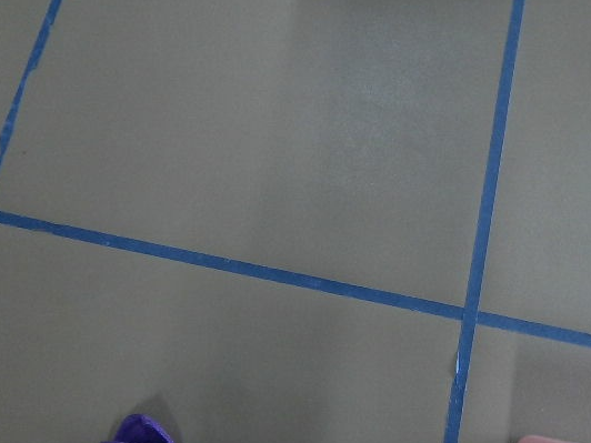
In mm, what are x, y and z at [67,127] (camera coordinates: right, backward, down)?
(-192, -442, -79)

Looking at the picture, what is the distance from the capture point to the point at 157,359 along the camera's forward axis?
1.285 feet

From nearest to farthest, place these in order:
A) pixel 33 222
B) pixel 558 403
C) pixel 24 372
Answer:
pixel 558 403, pixel 24 372, pixel 33 222

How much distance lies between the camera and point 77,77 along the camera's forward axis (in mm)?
453

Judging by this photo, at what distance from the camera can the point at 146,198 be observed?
0.423 meters

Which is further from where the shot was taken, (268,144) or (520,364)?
(268,144)

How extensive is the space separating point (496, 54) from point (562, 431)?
303mm

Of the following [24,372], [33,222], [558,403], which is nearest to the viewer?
[558,403]

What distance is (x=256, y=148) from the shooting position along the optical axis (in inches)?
16.81

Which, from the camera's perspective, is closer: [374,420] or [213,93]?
[374,420]

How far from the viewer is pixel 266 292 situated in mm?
398

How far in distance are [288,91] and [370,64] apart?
0.074 m

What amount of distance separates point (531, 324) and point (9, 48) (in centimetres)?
49.4

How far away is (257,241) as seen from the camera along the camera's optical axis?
40.8 centimetres

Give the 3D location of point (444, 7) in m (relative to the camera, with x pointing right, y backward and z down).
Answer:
(0.130, -0.447, -0.186)

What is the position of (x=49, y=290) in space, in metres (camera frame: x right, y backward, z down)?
(-0.193, -0.409, 0.054)

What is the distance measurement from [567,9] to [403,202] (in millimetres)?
227

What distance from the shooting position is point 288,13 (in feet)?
1.493

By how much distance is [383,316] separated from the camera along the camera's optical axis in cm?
38.8

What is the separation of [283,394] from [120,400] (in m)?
0.123

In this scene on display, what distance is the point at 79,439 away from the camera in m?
0.382
